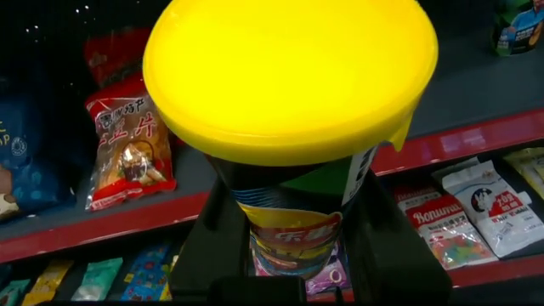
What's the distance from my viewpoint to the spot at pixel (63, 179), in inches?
22.2 inches.
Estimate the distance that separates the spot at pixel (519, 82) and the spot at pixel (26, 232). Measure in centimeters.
87.3 centimeters.
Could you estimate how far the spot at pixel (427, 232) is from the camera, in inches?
26.4 inches.
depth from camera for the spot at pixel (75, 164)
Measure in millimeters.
661 millimeters.
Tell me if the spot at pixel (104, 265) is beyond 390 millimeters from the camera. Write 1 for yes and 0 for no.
1
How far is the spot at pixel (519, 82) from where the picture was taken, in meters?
0.415 meters.
